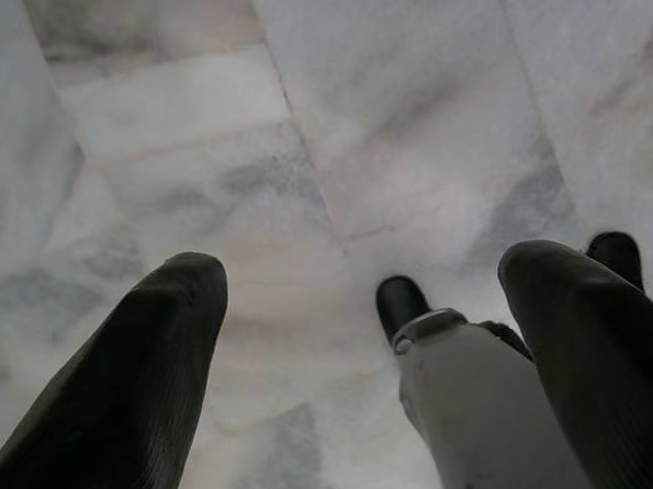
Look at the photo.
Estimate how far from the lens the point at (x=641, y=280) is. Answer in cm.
59.4 centimetres
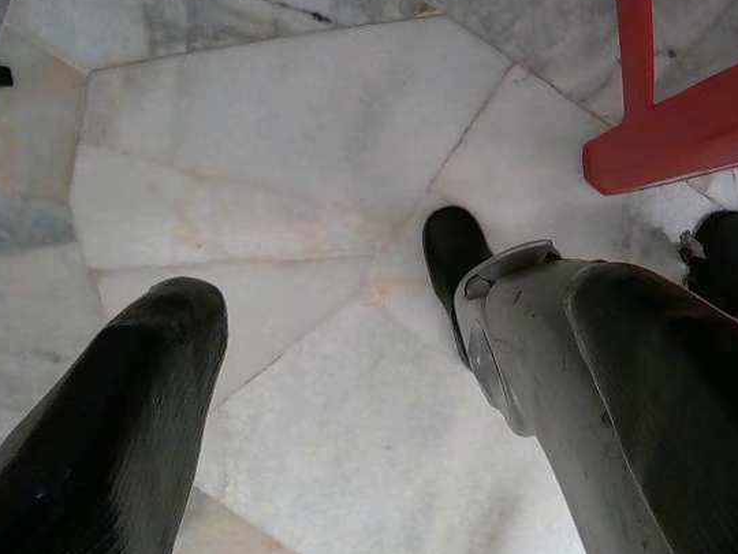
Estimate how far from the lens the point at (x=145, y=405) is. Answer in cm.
6.5 centimetres
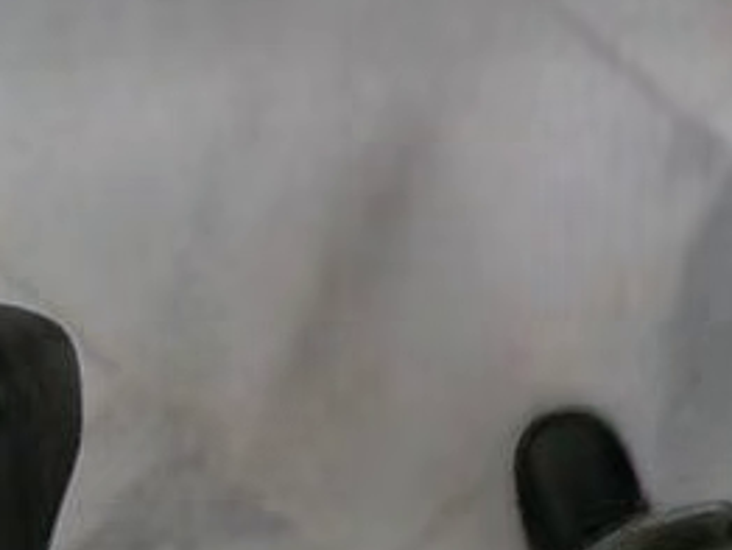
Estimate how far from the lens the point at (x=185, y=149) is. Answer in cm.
63.2 centimetres
